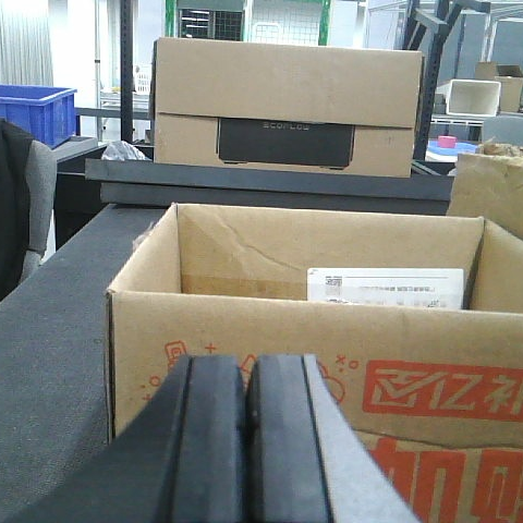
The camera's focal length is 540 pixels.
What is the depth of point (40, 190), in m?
1.127
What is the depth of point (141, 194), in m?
0.964
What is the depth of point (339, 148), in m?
0.983
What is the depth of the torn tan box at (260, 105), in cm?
97.9
